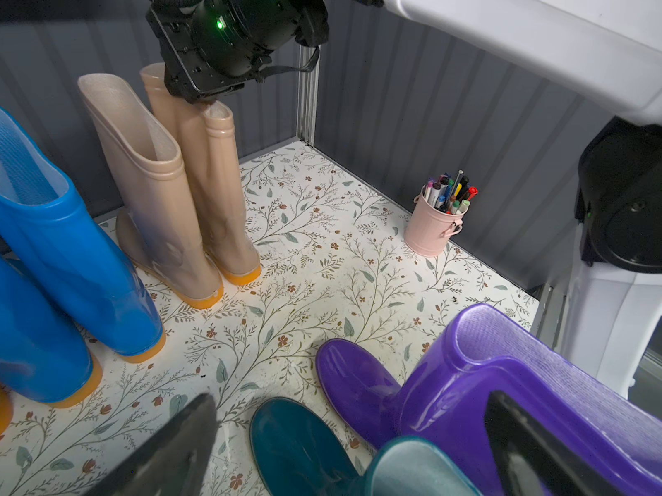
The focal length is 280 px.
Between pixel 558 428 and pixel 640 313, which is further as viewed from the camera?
pixel 640 313

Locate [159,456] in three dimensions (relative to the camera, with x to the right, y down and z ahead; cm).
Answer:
(-4.2, 4.8, 7.1)

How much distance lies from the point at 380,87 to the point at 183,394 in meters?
0.653

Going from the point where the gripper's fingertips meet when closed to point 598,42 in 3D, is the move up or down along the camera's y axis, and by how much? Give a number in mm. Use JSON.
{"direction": "up", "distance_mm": 154}

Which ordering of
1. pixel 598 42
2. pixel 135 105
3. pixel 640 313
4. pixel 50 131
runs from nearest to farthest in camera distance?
pixel 598 42 → pixel 640 313 → pixel 135 105 → pixel 50 131

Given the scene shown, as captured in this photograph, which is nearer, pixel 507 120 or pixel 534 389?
pixel 534 389

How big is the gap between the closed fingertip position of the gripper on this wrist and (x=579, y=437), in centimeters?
15.4

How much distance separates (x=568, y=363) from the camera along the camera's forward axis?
0.547ft

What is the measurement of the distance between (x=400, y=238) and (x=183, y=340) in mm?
440

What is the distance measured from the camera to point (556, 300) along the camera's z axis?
0.556 m

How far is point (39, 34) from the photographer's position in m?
0.389

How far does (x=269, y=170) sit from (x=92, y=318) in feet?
1.516

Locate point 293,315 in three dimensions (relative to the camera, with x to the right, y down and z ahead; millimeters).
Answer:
(-59, 104, 462)

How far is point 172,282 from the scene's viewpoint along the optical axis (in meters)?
0.422

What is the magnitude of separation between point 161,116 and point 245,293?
263 millimetres

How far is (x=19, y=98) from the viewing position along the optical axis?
1.340 feet

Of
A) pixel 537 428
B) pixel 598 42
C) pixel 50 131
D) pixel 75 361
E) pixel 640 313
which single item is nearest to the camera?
pixel 537 428

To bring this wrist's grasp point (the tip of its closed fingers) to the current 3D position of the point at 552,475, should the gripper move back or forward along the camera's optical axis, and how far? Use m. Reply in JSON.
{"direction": "back", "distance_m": 0.034}

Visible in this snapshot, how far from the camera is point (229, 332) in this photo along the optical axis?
0.433 meters

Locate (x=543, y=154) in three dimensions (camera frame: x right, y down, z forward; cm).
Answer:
(38.0, -15.7, 47.1)

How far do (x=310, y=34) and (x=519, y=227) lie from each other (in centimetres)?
54.8

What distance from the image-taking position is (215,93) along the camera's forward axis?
264mm

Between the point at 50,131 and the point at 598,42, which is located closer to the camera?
the point at 598,42

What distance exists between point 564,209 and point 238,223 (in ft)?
1.875

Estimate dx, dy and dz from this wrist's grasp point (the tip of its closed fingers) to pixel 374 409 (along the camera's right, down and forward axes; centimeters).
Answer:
(4.4, 12.5, 22.4)

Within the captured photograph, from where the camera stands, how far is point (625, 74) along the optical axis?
14.0cm

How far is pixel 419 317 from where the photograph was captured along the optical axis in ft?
1.604
